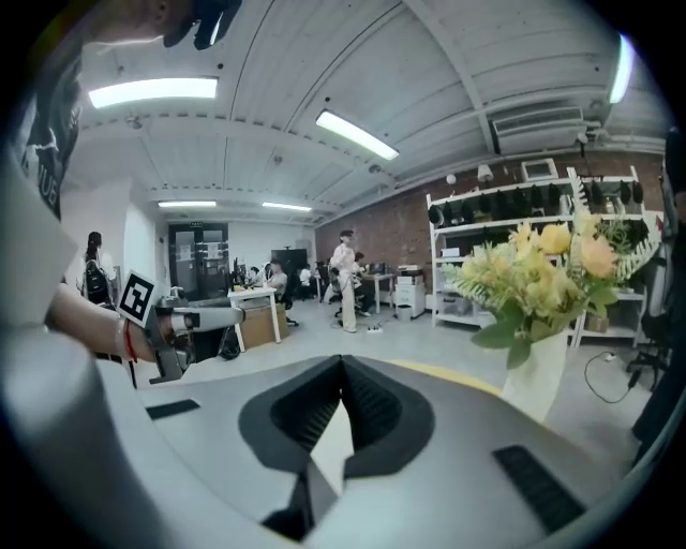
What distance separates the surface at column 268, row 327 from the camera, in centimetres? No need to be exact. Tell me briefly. The surface at column 268, row 327 lies at roughly 210 cm from the camera.
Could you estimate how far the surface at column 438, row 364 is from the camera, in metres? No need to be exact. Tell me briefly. Looking through the camera, the surface at column 438, row 364 is about 1.41 m away.
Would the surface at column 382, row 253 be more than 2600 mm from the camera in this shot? Yep.
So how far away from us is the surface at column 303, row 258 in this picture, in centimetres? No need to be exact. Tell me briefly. In camera coordinates, the surface at column 303, row 258 has a depth of 551 cm.
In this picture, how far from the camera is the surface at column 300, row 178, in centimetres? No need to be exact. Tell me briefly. In camera coordinates, the surface at column 300, row 178 has a depth of 312 cm.
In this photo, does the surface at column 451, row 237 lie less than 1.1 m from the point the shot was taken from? Nope.
